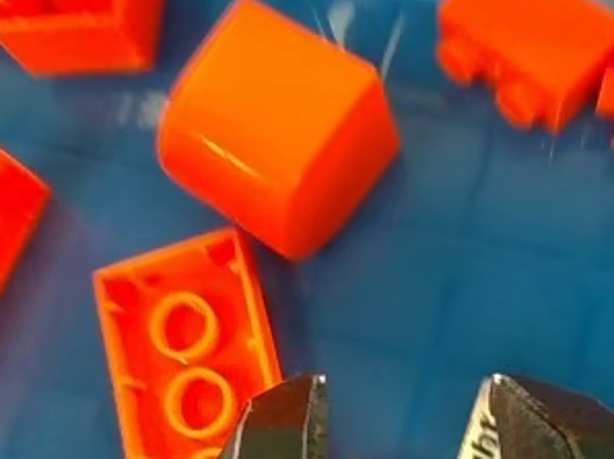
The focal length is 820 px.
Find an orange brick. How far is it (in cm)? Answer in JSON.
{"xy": [275, 130], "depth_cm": 14.6}
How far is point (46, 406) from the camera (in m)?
0.174
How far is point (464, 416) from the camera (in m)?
0.156
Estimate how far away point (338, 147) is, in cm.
14.9
